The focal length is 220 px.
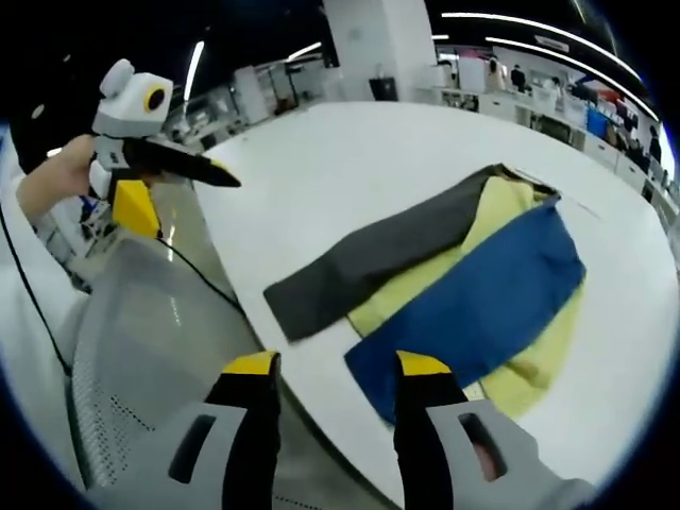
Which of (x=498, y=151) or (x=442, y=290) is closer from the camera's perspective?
(x=442, y=290)

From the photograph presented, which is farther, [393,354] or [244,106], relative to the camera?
[244,106]

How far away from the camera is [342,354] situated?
0.640ft

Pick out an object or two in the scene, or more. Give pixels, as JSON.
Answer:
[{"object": "black cable", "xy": [203, 276]}]

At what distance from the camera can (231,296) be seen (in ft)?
0.928

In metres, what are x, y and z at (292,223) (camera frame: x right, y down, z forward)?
(-0.071, -0.052, 0.362)

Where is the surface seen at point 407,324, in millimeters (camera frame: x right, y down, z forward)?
(58, 56, 171)

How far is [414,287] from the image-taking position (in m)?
0.224

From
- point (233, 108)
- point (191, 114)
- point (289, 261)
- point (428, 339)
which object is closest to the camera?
point (428, 339)

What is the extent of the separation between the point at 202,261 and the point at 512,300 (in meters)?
0.446

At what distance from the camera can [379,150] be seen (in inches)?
20.79

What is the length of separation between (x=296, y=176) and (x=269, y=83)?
7449mm

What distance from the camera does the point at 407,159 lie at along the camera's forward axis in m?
0.458

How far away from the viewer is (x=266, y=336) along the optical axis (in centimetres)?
22.4

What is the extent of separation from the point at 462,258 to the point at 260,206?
37.8 cm

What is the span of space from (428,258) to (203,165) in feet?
0.920

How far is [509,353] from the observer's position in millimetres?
138

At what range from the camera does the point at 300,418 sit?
0.172 meters
